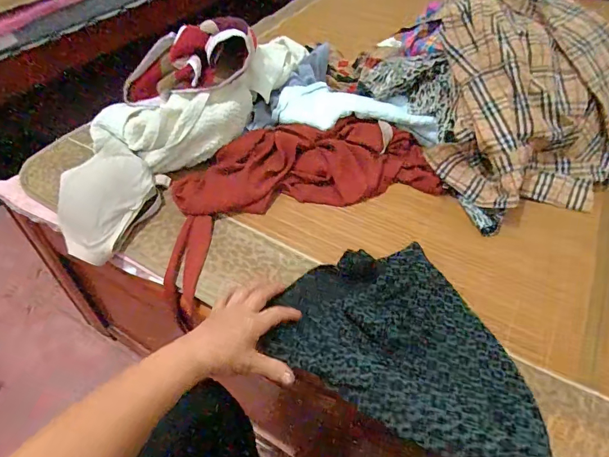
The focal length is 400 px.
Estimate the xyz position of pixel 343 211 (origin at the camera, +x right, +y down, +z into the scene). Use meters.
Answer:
(0.061, -0.027, 0.645)

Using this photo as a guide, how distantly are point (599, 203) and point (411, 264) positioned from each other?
1.138ft

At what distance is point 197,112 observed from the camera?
0.638 m

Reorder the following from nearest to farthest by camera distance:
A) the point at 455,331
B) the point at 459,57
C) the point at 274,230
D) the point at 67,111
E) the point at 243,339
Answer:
1. the point at 243,339
2. the point at 455,331
3. the point at 274,230
4. the point at 459,57
5. the point at 67,111

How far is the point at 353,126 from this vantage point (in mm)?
701

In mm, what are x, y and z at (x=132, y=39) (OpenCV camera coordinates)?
(-623, -684, 1437)

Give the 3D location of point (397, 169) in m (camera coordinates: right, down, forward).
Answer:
(0.156, -0.100, 0.686)

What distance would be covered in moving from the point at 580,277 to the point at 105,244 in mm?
661

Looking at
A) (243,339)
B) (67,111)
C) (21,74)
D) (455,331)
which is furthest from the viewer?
(67,111)

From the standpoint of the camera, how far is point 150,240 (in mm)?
591

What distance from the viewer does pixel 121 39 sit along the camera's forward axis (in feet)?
4.617

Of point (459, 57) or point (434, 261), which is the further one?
point (459, 57)

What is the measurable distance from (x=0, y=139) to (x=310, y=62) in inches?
41.50

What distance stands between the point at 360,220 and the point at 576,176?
364mm

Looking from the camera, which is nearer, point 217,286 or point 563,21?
point 217,286

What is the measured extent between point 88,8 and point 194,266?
3.892 ft

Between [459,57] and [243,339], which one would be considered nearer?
[243,339]

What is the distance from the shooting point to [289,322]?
50.6cm

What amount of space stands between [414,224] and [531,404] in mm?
285

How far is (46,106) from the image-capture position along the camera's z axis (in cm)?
131.9

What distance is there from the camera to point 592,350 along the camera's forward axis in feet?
1.663

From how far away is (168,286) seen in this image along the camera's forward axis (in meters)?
0.566

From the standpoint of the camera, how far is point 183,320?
0.566m
